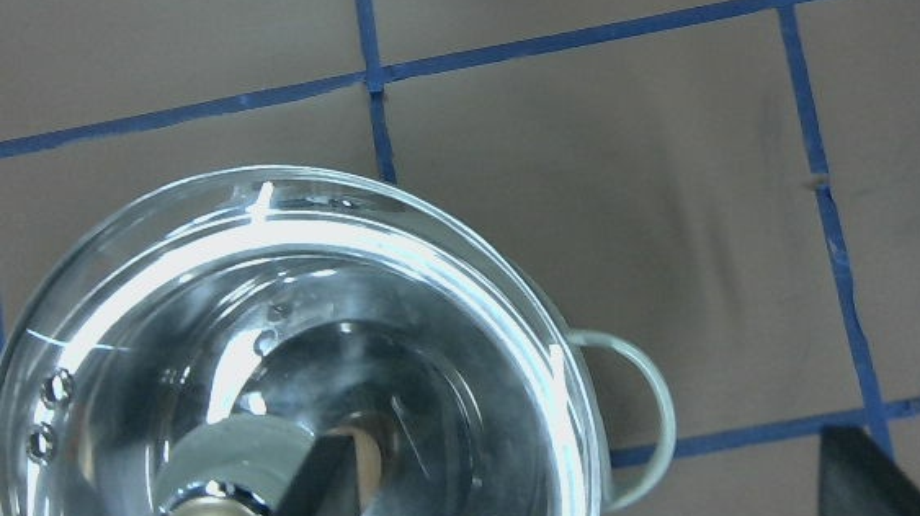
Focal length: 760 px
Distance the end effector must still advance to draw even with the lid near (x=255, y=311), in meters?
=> Roughly 0.210 m ahead of the tips.
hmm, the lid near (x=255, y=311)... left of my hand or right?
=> Pretty sure it's left.
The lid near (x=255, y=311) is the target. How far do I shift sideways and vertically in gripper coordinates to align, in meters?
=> The gripper should go 0.145 m to the left and 0.034 m down.
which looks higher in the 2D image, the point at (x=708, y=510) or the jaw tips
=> In the 2D image, the jaw tips appear higher than the point at (x=708, y=510).
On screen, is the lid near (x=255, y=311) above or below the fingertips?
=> In the photo, the lid near (x=255, y=311) is above the fingertips.
